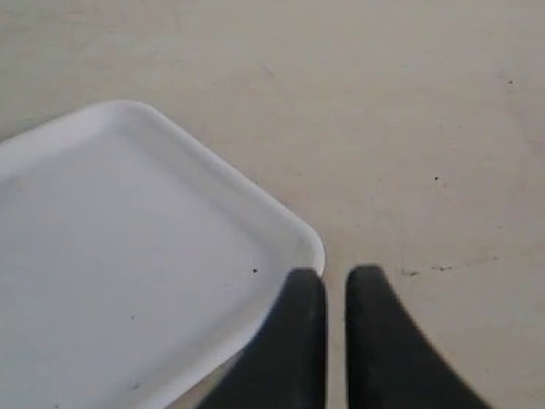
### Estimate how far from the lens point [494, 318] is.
about 34.2cm

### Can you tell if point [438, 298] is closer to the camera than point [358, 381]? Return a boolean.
false

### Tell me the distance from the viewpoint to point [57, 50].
about 53.6cm

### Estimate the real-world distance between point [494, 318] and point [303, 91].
about 21.4cm

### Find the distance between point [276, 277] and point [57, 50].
about 27.5cm

